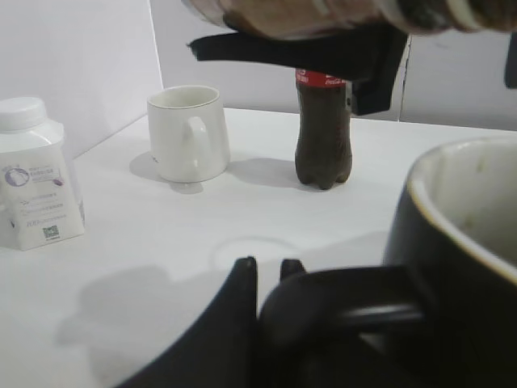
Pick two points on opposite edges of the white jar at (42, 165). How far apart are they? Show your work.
Actual size ≈ 12.6 cm
Edge pixels: (42, 100), (42, 246)
Size in pixels = 246 − 100 = 146 px
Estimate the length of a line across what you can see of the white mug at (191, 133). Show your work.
Actual size ≈ 8.6 cm
Edge pixels: (149, 138), (226, 130)
Size in pixels = √((226 − 149)² + (138 − 130)²) = 77 px
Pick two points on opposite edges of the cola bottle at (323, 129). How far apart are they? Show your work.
Actual size ≈ 5.0 cm
Edge pixels: (299, 129), (349, 129)
Size in pixels = 349 − 299 = 50 px
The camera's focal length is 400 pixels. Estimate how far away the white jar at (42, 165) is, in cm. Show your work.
Depth = focal length × actual size ÷ size in pixels = 400 × 12.6 ÷ 146 = 34.5 cm
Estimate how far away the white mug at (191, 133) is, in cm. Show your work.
Depth = focal length × actual size ÷ size in pixels = 400 × 8.6 ÷ 77 = 44.7 cm
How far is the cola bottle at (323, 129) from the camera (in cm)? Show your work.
Depth = focal length × actual size ÷ size in pixels = 400 × 5.0 ÷ 50 = 40.0 cm
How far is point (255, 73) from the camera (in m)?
0.639
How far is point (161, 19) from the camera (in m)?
0.644
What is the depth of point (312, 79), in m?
0.370
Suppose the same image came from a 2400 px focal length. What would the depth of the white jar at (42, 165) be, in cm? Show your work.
Depth = focal length × actual size ÷ size in pixels = 2400 × 12.6 ÷ 146 = 207.1 cm
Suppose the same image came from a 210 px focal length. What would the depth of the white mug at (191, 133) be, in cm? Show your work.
Depth = focal length × actual size ÷ size in pixels = 210 × 8.6 ÷ 77 = 23.5 cm
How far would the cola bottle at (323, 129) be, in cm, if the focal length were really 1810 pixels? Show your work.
Depth = focal length × actual size ÷ size in pixels = 1810 × 5.0 ÷ 50 = 181.0 cm
